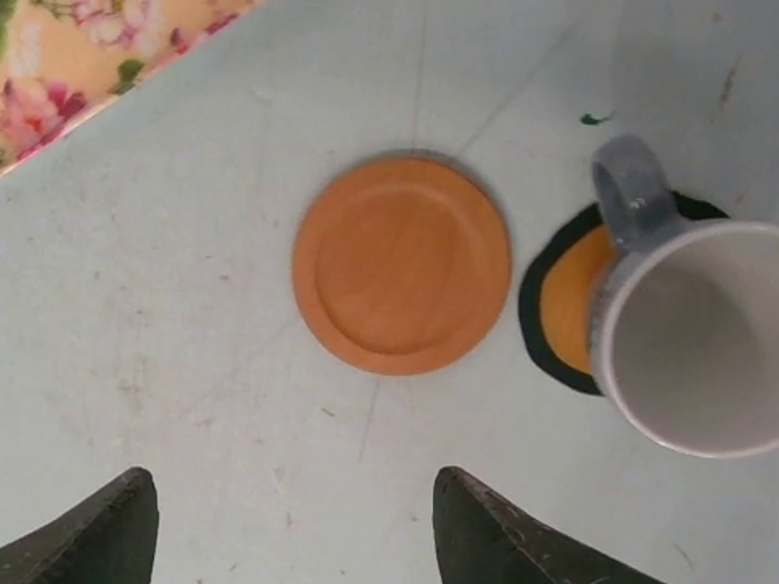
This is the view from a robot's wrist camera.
the orange coaster at column 402, row 250 offset from the jaw tips along pointing direction: 15.1 cm
the orange coaster at column 402, row 250 lateral side vs the fingertips: Right
